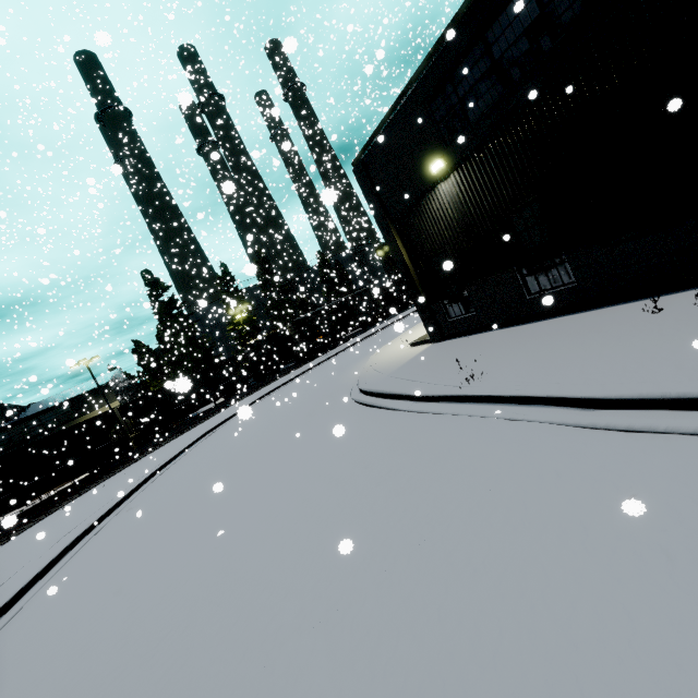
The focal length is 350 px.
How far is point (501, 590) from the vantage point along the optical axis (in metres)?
3.10

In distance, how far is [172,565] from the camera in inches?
259

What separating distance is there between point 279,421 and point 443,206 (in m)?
10.6

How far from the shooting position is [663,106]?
6.35 metres

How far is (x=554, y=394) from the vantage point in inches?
214

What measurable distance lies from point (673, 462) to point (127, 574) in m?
9.34

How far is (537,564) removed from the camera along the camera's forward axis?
3.17 metres

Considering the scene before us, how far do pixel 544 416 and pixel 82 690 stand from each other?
7.23 metres

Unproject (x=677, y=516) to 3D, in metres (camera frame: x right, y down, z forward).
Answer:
(2.82, 1.43, 2.99)

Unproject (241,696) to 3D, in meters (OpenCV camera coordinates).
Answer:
(-1.01, 3.27, 3.28)

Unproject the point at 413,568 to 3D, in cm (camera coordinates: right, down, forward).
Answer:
(70, 238, 379)

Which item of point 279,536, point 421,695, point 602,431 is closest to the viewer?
point 421,695

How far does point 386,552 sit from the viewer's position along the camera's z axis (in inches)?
167

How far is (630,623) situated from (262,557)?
464 cm

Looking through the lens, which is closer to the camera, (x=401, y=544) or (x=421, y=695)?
(x=421, y=695)

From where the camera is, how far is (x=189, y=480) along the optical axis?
12.5 meters

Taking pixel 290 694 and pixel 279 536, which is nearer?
pixel 290 694

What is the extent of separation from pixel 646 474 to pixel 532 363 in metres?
3.84

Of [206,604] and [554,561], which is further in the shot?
[206,604]

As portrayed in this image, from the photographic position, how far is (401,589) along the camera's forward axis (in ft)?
11.8

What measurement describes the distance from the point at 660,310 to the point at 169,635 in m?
9.67

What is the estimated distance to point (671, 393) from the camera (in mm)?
4141

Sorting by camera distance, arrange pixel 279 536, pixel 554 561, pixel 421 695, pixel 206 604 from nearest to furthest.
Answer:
pixel 421 695
pixel 554 561
pixel 206 604
pixel 279 536
